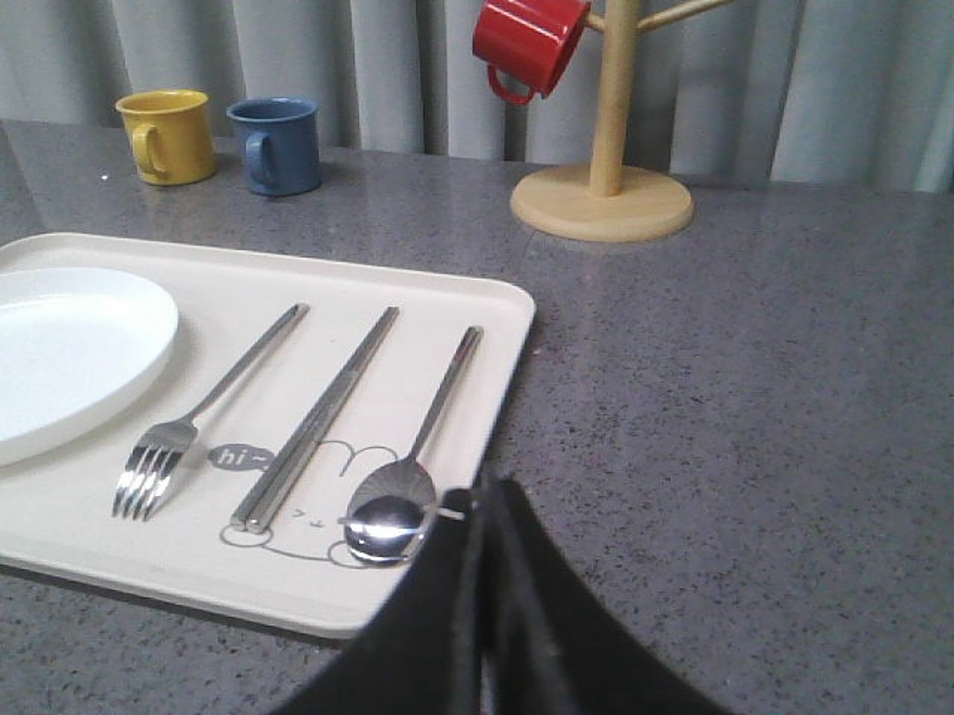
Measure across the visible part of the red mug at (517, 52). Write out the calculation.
True size ≈ 7.6 cm
Edges: (473, 52), (573, 52)
Size in pixels = 573 - 473 = 100 px
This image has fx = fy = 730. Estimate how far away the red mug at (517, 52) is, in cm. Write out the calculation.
Distance = focal length · true size / size in pixels = 730 · 7.6 / 100 = 55.5 cm
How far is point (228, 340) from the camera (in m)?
0.428
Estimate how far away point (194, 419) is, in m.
0.366
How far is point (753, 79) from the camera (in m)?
0.649
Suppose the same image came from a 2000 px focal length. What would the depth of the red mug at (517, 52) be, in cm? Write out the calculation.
Distance = focal length · true size / size in pixels = 2000 · 7.6 / 100 = 152.0 cm
